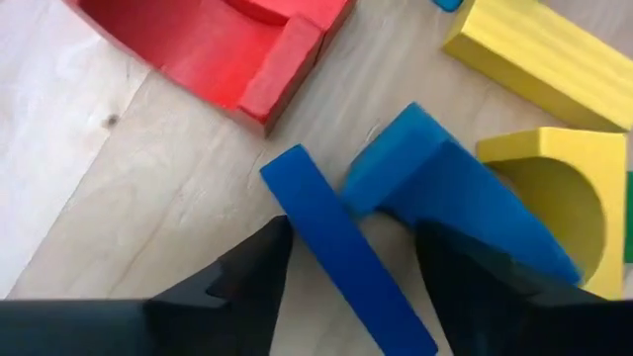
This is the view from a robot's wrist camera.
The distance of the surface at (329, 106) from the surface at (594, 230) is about 9.0 cm.
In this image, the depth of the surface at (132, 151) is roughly 10.1 cm.
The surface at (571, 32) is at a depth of 10.9 cm.
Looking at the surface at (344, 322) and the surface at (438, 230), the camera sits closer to the surface at (438, 230).
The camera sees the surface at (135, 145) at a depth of 10.1 cm.
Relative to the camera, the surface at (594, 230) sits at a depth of 9.5 cm.
